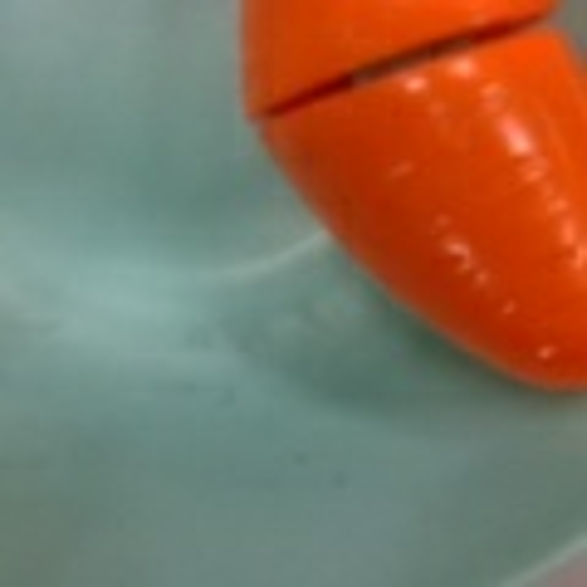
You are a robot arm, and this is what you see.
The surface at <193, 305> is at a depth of 110 millimeters.
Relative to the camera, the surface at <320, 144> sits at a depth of 76 millimeters.
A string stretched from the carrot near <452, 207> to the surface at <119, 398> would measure 58 millimeters.
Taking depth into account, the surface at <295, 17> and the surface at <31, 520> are 68 millimeters apart.
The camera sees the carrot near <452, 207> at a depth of 74 millimeters.
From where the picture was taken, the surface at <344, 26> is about 70 millimeters away.
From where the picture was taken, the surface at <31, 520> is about 94 millimeters away.
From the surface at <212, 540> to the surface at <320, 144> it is 50 millimeters.
